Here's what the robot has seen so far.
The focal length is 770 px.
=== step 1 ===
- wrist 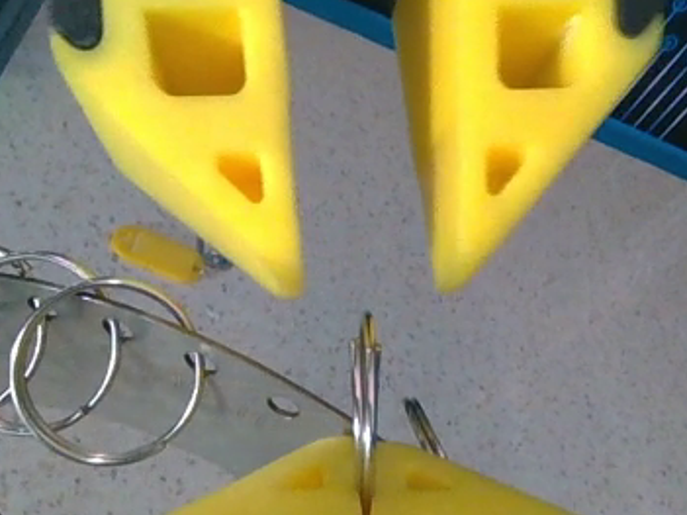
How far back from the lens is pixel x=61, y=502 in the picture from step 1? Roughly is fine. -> 12 in
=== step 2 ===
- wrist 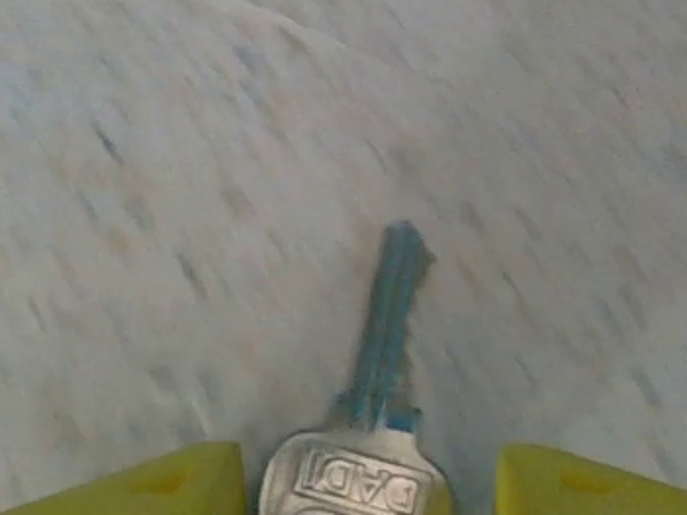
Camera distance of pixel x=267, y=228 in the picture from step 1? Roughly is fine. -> 3 in
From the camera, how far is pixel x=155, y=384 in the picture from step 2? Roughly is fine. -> 4 in
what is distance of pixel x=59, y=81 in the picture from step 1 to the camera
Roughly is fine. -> 17 in
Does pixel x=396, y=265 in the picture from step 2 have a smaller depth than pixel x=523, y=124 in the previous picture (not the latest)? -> no
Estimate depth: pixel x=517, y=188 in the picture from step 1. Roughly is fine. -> 4 in
